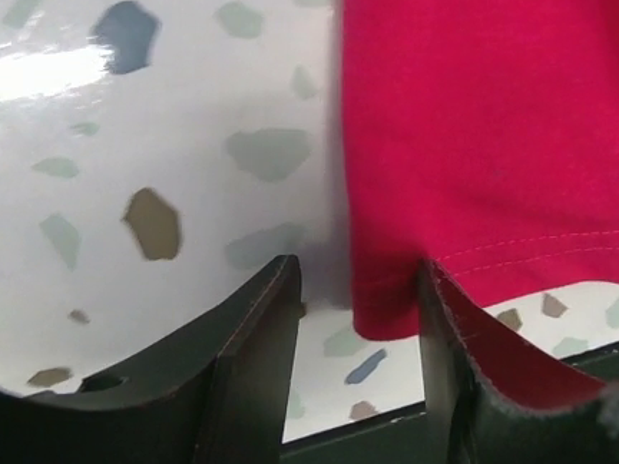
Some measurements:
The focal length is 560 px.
Along the gripper's forward direction, how far do the fingertips have left to the pink t-shirt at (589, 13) (centimeters)?
3.9
Is the target, the pink t-shirt, left or right of where the fingers are?
right
